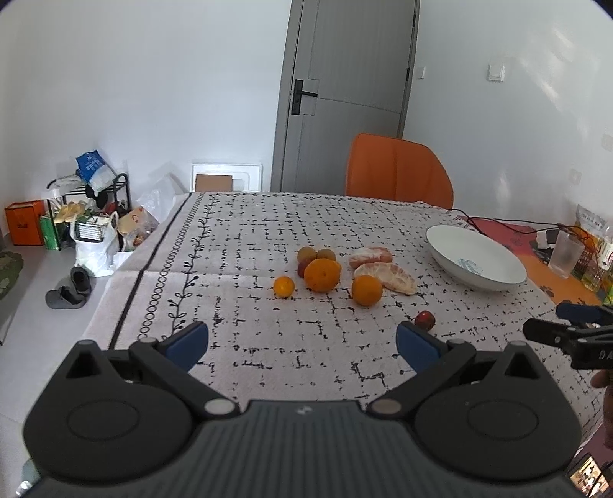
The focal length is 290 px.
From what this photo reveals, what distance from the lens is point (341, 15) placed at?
1.343m

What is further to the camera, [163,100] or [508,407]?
[163,100]

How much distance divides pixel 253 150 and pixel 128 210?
965 mm

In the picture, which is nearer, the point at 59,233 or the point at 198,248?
the point at 198,248

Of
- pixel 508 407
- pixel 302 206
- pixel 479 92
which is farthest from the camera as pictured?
pixel 479 92

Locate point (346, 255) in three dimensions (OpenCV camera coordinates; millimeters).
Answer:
(65, -1, 439)

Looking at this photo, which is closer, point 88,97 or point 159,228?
point 159,228

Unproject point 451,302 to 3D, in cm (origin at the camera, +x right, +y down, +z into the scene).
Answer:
(20.7, 6.5, 36.0)

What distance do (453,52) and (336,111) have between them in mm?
865

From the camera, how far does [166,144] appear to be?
1.604 m

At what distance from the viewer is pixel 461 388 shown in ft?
0.198

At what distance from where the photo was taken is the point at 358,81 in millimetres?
1607

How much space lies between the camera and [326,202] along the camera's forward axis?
652 millimetres

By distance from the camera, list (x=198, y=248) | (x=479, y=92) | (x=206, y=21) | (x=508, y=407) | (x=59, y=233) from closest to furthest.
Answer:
1. (x=508, y=407)
2. (x=198, y=248)
3. (x=479, y=92)
4. (x=206, y=21)
5. (x=59, y=233)

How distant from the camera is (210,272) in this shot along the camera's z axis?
1.173 ft

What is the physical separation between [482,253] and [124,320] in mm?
601

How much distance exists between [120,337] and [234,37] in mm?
1820

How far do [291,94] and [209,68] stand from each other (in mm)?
552

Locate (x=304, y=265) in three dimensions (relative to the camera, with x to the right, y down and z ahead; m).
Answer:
(0.001, 0.012, 0.374)

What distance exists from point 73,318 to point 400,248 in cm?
156.1

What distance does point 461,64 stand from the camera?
1122 mm

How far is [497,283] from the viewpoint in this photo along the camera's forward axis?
0.353 m

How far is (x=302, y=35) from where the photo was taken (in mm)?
1396
